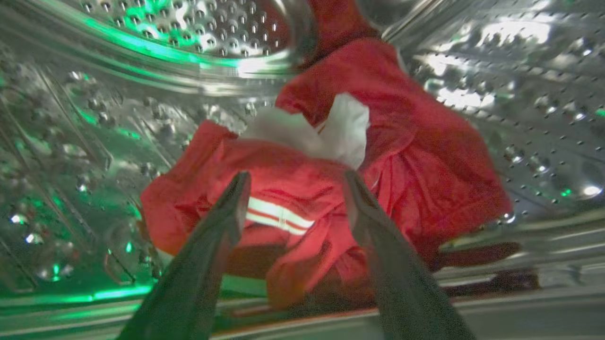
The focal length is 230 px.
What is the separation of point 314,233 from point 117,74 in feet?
0.847

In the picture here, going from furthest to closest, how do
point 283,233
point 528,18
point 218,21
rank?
point 218,21, point 528,18, point 283,233

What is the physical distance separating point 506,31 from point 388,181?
0.186 m

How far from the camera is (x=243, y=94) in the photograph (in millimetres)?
298

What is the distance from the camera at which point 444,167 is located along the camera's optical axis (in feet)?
0.593

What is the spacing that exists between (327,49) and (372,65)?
0.069 m

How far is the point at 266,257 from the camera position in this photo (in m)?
0.154

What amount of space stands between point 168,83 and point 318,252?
25.2cm

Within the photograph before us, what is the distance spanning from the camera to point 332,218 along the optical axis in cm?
14.9

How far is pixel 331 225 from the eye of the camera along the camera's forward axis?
14.9 centimetres

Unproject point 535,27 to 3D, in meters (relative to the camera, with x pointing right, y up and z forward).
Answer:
(0.204, 0.118, 0.188)

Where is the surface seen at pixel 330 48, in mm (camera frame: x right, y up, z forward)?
(37, 142, 287)

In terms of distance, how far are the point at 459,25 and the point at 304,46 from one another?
16.6 cm

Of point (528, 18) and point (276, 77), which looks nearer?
point (528, 18)

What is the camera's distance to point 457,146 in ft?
0.621

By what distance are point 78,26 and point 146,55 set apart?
0.065 meters

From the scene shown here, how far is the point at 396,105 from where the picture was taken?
0.733ft

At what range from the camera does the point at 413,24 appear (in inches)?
10.07

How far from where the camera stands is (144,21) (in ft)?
0.800

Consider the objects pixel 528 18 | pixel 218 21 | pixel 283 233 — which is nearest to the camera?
pixel 283 233

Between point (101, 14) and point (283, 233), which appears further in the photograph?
point (101, 14)

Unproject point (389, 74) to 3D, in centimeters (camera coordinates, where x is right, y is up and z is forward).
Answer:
(9.2, 9.2, 23.9)
